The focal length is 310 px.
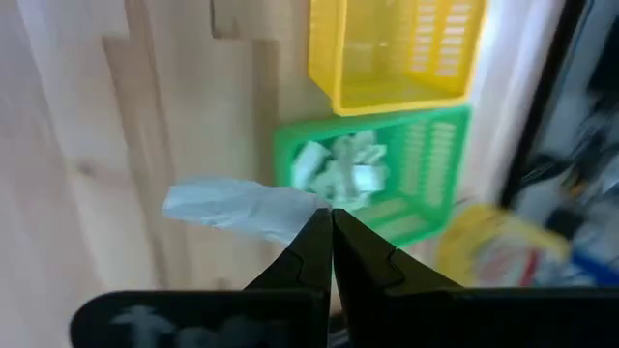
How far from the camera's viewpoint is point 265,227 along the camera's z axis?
0.114 metres

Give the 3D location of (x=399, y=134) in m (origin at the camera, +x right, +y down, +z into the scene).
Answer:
(0.083, -0.034, 0.283)

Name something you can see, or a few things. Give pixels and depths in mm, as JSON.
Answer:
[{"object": "white packet", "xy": [237, 208], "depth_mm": 112}]

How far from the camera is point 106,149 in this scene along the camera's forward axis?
185mm

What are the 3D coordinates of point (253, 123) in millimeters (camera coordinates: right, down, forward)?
(-37, -34, 220)

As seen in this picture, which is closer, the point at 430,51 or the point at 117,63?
the point at 117,63

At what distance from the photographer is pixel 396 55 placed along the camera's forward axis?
0.247 metres

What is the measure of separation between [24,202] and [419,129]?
27.7 centimetres

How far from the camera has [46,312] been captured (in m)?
0.204

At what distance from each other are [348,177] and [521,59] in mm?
233

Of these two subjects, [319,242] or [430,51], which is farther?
[430,51]

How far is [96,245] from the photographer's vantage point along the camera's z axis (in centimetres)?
20.3

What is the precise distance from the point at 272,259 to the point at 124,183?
0.134 metres

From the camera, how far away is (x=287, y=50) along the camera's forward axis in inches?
8.31

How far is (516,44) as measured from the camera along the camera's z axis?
1.031ft

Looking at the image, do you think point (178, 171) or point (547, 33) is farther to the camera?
point (547, 33)

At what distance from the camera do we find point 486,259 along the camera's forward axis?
316mm

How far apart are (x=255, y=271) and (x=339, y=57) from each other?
0.618 ft
